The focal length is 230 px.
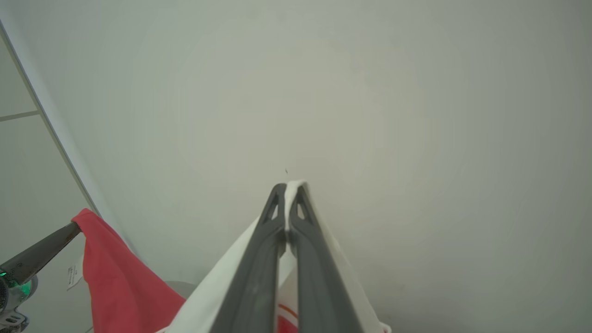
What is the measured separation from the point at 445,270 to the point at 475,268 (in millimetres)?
42

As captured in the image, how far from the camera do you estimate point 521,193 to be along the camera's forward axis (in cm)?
27.1

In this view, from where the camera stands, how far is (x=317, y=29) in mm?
323

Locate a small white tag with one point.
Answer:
[74,276]

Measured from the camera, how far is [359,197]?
38.1cm

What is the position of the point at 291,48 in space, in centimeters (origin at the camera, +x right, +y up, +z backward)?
(-0.5, 18.2, -34.8)

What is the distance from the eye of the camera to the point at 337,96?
34.2 cm

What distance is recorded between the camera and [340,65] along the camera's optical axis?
0.325 metres

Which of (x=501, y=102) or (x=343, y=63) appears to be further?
(x=343, y=63)

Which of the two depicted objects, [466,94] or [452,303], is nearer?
[466,94]

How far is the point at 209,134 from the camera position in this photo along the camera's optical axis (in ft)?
1.633

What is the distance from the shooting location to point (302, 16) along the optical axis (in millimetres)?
327

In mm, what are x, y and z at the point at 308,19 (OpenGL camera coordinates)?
(20, 211, -323)

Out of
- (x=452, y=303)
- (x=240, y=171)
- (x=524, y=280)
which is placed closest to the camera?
(x=524, y=280)

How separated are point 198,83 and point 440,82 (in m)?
0.423

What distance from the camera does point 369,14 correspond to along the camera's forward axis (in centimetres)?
28.7

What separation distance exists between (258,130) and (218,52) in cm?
15.7

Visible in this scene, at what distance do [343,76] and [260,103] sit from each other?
0.158 meters
